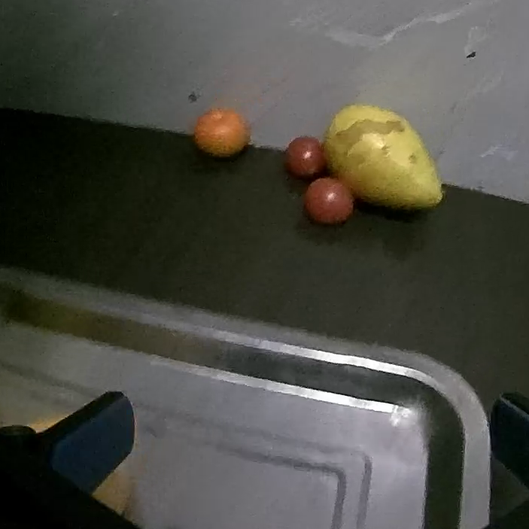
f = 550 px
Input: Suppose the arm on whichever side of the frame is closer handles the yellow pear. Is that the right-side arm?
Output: yes
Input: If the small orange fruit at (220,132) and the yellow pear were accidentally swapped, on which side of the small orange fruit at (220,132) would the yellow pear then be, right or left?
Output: left
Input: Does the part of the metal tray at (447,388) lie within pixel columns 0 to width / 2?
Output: no
